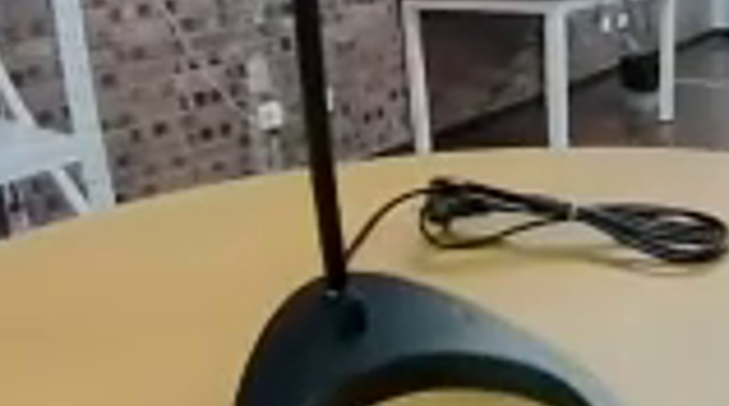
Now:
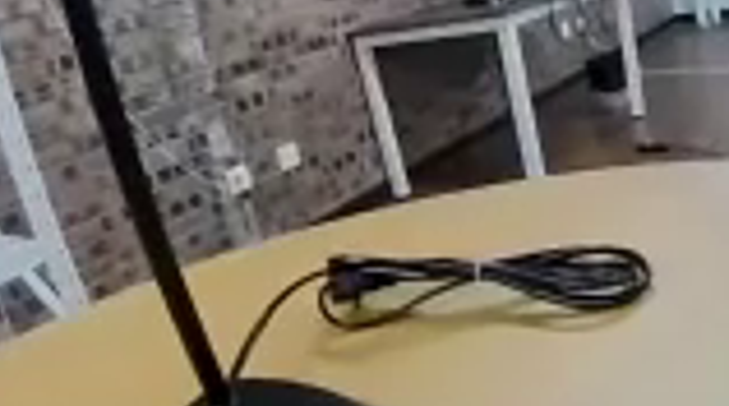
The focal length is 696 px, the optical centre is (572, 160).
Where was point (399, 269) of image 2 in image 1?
[497, 199]
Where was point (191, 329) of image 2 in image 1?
[328, 209]
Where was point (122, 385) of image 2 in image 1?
[223, 259]
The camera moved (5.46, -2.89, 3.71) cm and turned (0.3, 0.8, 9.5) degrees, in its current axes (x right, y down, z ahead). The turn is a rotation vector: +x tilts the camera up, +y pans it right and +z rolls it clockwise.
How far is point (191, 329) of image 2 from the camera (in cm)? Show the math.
Same point in image 1: (328, 209)
Lens distortion: too large to triangulate
Estimated depth ≈ 28.2 cm
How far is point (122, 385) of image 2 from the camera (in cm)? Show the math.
Same point in image 1: (223, 259)
Lens distortion: too large to triangulate
Estimated depth ≈ 36.7 cm
